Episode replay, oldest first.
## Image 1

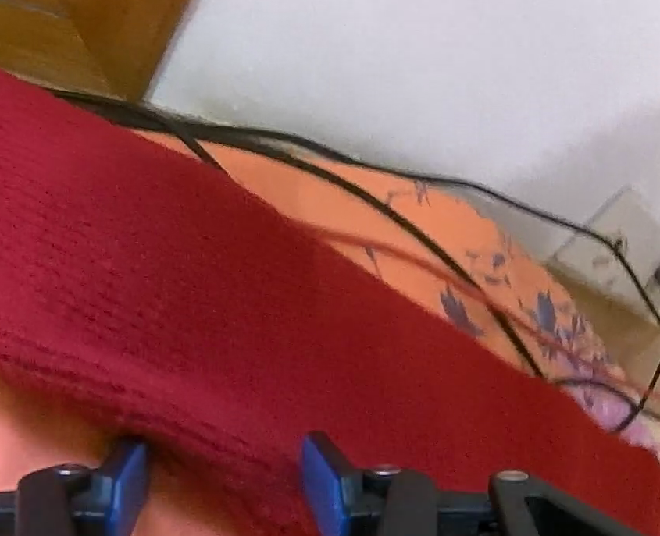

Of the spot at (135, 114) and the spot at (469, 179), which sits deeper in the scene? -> The spot at (469, 179)
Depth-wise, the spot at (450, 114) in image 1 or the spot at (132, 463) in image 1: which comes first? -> The spot at (132, 463) in image 1
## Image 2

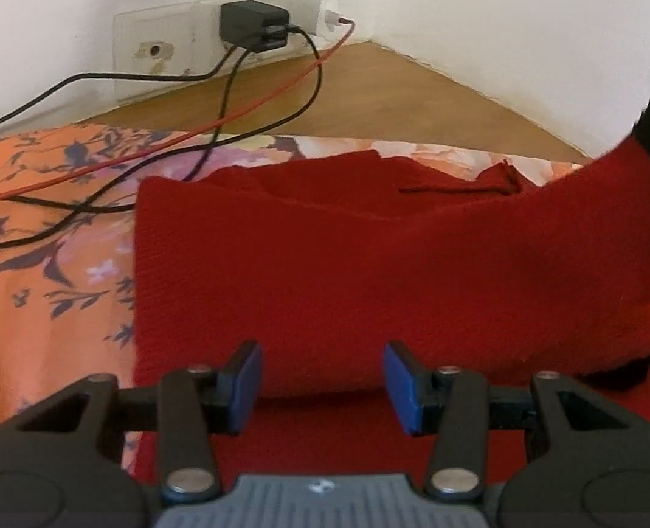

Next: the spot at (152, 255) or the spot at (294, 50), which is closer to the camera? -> The spot at (152, 255)
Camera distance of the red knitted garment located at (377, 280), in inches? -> 9.3 inches
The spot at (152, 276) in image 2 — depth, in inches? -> 9.2 inches
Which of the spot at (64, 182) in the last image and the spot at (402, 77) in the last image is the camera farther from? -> The spot at (402, 77) in the last image
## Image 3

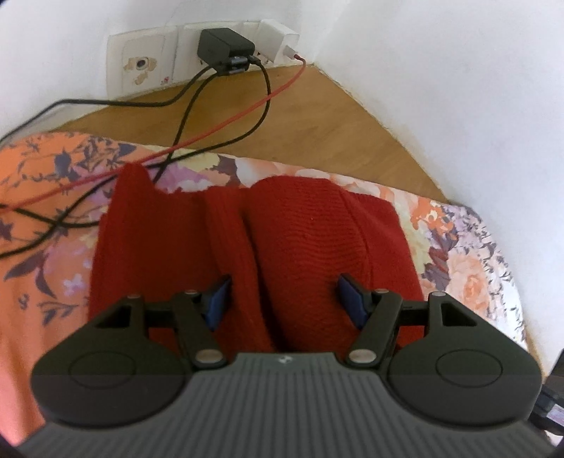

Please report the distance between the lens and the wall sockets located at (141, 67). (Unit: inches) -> 9.4 inches
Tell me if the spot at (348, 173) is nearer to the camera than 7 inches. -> Nope
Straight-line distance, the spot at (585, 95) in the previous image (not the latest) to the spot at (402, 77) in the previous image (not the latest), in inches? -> 9.8 inches
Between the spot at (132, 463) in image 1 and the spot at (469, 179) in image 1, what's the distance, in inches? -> 12.1 inches
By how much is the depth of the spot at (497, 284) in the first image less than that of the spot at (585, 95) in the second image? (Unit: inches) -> 6.1 inches
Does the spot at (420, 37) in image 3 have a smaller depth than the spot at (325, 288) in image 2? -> Nope
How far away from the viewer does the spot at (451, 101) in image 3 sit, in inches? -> 14.2 inches
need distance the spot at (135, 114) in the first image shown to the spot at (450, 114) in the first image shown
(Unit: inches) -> 7.1 inches
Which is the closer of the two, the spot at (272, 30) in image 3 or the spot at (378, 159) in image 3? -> The spot at (272, 30) in image 3
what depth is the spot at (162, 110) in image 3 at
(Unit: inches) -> 10.9 inches
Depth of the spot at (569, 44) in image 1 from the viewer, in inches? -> 12.0 inches
